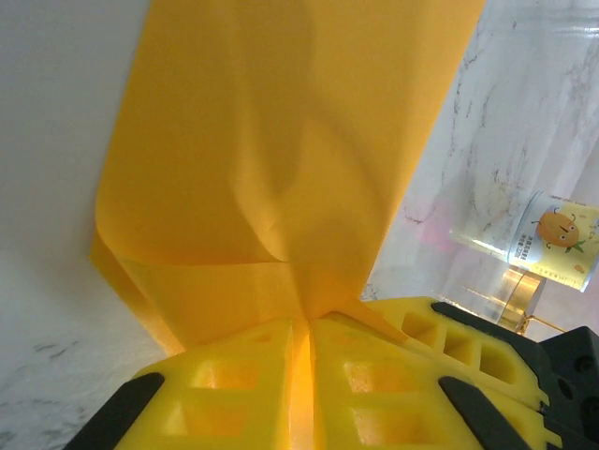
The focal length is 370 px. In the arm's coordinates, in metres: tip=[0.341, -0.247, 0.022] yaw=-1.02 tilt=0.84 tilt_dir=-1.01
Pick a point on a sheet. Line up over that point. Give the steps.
Sheet: at (281, 151)
Spot straight below the gripper: (279, 322)
Offset right in the image ≈ 0.004 m
Offset up in the image ≈ 0.047 m
Image right, in the arm's axes = (cos(yaw), sin(yaw)) = (cos(-1.02), sin(-1.02)) = (0.523, -0.852)
Image up, in the arm's axes = (-sin(yaw), cos(yaw)) = (0.852, 0.523)
Move = offset right × image right + offset up × image up = 0.004 × (0.523, -0.852) + 0.047 × (0.852, 0.523) = (0.042, 0.021) m
New position = tip + move = (0.341, -0.247) + (0.042, 0.021) = (0.383, -0.226) m
Distance to move = √(0.042² + 0.021²) = 0.047 m
Lined up before the move (within 0.02 m)? 0.047 ≥ 0.02, so no
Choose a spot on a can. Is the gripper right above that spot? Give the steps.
Can: at (552, 238)
Spot straight below the gripper: (279, 322)
Offset right in the image ≈ 0.289 m
Offset up in the image ≈ -0.089 m (measured parallel to the ground, though from here the point appears above the landing spot)
Image right, in the arm's axes = (cos(yaw), sin(yaw)) = (cos(-1.02), sin(-1.02)) = (0.523, -0.852)
Image up, in the arm's axes = (-sin(yaw), cos(yaw)) = (0.852, 0.523)
Move = offset right × image right + offset up × image up = 0.289 × (0.523, -0.852) + (-0.089) × (0.852, 0.523) = (0.075, -0.293) m
New position = tip + move = (0.341, -0.247) + (0.075, -0.293) = (0.416, -0.540) m
Distance to move = √(0.075² + (-0.293)²) = 0.302 m
Lined up (within 0.02 m)? 0.302 ≥ 0.02, so no
